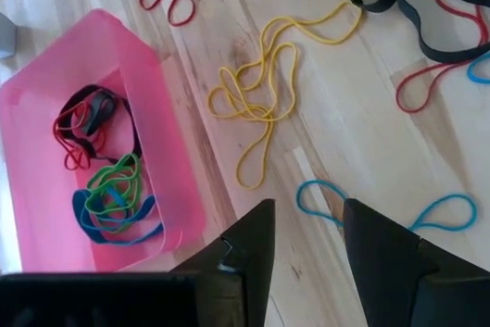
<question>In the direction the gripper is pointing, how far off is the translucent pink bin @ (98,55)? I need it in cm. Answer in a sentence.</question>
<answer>The remaining forward travel before the fingers are even with the translucent pink bin @ (98,55) is 27.7 cm.</answer>
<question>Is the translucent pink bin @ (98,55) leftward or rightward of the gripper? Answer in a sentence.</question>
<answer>Compared with the jaws, the translucent pink bin @ (98,55) is off to the left.</answer>
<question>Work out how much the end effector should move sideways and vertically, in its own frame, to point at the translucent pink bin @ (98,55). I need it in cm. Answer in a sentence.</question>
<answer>The in-plane displacement from the gripper axis to the translucent pink bin @ (98,55) amounts to 23.5 cm to the left and 5.6 cm up.</answer>
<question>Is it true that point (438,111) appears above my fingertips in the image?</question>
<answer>Yes.</answer>
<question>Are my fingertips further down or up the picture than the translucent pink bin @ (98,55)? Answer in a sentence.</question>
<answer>The fingertips are further down in the picture.</answer>
